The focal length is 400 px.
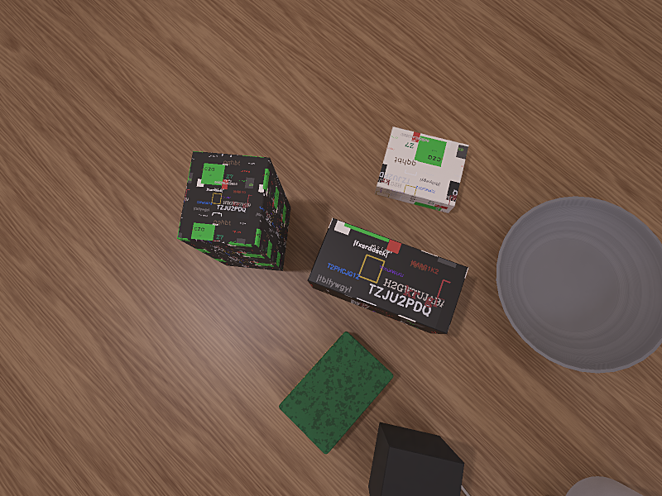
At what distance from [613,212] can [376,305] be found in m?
0.277

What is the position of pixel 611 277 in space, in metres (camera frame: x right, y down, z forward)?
(0.303, 0.032, 0.432)

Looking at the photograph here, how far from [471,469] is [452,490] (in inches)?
3.82

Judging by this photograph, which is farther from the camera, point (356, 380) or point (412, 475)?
point (356, 380)

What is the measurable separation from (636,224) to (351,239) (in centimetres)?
30.2

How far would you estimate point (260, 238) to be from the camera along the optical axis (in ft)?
1.050

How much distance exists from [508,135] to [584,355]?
0.256 metres

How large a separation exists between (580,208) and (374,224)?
0.721 feet

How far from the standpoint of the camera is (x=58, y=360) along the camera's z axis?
1.426ft

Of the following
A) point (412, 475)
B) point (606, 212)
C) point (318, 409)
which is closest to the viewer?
point (412, 475)

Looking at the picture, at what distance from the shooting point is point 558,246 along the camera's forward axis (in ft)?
1.443

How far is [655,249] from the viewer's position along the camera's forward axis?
1.351 feet

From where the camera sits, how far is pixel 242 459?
1.344 ft

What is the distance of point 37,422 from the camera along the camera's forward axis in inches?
16.63

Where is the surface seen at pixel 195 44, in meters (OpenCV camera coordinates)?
(-0.172, -0.259, 0.509)

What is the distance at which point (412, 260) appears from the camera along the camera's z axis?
37.2cm

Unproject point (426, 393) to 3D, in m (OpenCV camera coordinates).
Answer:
(0.100, 0.152, 0.417)

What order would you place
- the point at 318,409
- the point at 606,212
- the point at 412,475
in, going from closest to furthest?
the point at 412,475 < the point at 318,409 < the point at 606,212

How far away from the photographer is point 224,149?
47.9cm

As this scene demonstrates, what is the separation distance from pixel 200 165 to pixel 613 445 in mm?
478

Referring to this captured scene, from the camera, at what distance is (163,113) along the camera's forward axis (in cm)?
49.0
